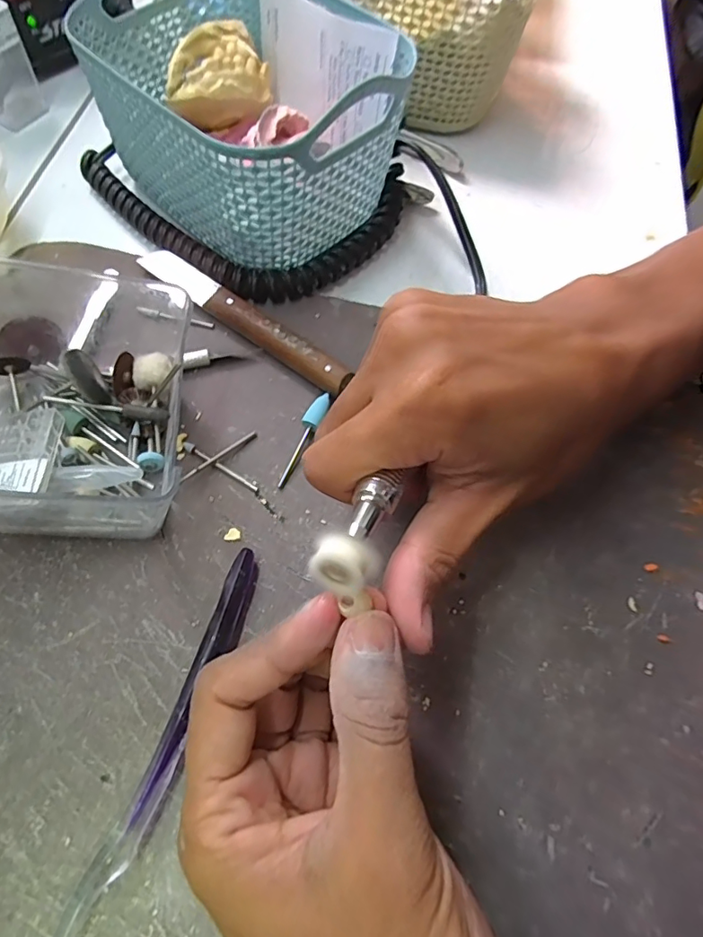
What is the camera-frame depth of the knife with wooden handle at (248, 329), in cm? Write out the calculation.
Opposite edges: (147, 254), (344, 386)
Actual size across the line of sight ≈ 12.2 cm
Size in pixels = √((344 - 147)² + (386 - 254)²) = 237 px
Focal length ≈ 520 px
Depth = focal length × actual size / size in pixels = 520 × 12.2 / 237 = 26.8 cm
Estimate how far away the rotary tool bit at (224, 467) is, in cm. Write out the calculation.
Opposite edges: (182, 478), (260, 491)
Actual size across the line of sight ≈ 3.7 cm
Size in pixels = √((260 - 182)² + (491 - 478)²) = 79 px
Depth = focal length × actual size / size in pixels = 520 × 3.7 / 79 = 24.4 cm
